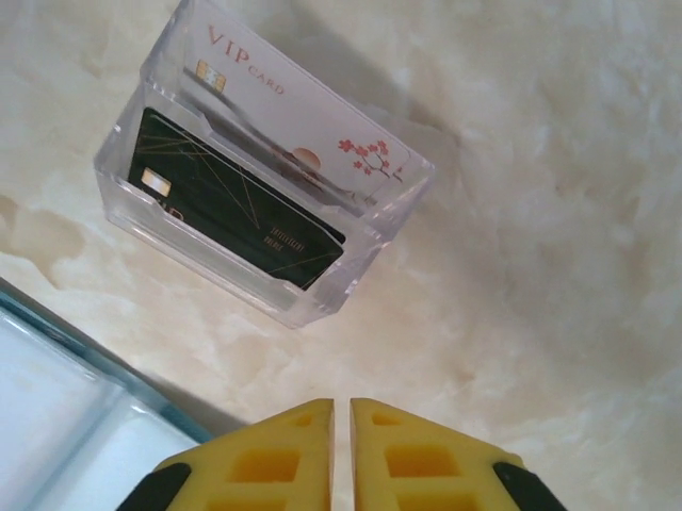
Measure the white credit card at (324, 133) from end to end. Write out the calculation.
True span: about 9.2 cm
Endpoints: (188, 32), (402, 191)
Span in pixels = sqrt((402 - 188)^2 + (191 - 32)^2) = 267 px
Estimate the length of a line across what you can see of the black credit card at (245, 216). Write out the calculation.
True span: about 8.6 cm
Endpoints: (135, 144), (325, 269)
Span in pixels = sqrt((325 - 135)^2 + (269 - 144)^2) = 227 px
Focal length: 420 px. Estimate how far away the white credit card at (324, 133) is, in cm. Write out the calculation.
Depth = focal length * true span / span in pixels = 420 * 9.2 / 267 = 14.5 cm
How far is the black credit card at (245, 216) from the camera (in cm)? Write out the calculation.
Depth = focal length * true span / span in pixels = 420 * 8.6 / 227 = 15.9 cm
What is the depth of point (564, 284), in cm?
24.4
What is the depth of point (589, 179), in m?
0.245
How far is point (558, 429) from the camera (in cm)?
24.8
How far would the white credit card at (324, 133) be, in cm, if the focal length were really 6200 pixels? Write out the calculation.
Depth = focal length * true span / span in pixels = 6200 * 9.2 / 267 = 213.6 cm
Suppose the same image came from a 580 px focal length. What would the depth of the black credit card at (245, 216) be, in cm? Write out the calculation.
Depth = focal length * true span / span in pixels = 580 * 8.6 / 227 = 22.0 cm
